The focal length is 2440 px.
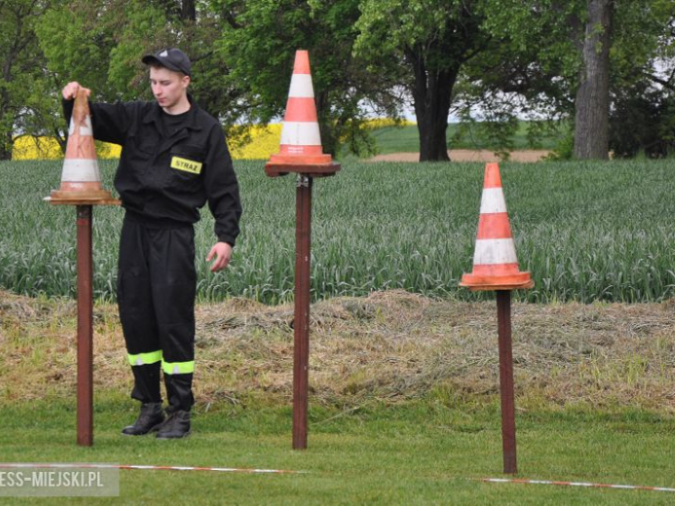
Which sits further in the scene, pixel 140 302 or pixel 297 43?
pixel 297 43

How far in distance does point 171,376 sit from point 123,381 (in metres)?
3.24

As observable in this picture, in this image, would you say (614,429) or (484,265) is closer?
(484,265)

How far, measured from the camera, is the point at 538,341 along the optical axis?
17.4 metres

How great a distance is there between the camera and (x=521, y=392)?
50.8 feet

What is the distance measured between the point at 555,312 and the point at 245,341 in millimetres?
3141

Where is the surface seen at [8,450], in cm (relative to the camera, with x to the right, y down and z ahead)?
(-158, 95, 1169)

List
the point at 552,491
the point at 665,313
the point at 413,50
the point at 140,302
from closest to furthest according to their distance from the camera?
the point at 552,491
the point at 140,302
the point at 665,313
the point at 413,50

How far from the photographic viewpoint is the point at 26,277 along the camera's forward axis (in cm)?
2339

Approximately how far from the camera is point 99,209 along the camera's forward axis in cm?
3483

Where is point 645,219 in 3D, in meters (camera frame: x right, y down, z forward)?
(4.51, -0.49, 35.77)

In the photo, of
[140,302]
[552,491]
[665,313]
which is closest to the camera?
[552,491]

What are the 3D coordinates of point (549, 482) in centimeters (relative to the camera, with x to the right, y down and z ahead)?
(93, 100, 1066)

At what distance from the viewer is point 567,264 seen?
23.4m

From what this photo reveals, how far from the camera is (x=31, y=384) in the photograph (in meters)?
15.7

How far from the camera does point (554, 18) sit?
6269cm

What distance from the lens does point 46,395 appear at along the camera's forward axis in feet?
50.3

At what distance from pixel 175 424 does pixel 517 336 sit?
5434 mm

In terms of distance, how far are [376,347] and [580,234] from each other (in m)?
11.6

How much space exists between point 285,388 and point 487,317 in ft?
13.3

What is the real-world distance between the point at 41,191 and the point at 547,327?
1327 inches

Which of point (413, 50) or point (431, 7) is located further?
point (413, 50)

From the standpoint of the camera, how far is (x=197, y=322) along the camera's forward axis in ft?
60.8
